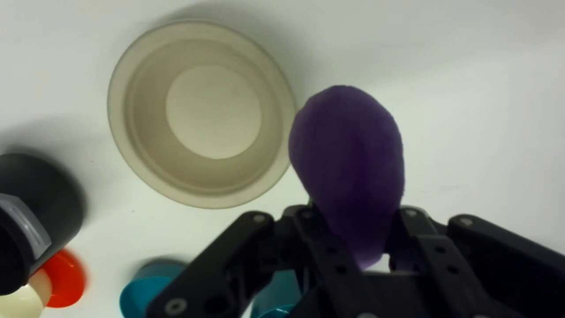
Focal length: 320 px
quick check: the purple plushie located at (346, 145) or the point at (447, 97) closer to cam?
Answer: The purple plushie located at (346, 145).
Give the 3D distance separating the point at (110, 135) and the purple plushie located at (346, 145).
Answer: 27.0 centimetres.
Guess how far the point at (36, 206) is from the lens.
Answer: 28.3 centimetres.
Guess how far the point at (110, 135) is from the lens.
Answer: 31.4 centimetres.
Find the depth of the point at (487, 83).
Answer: 27.0 centimetres.
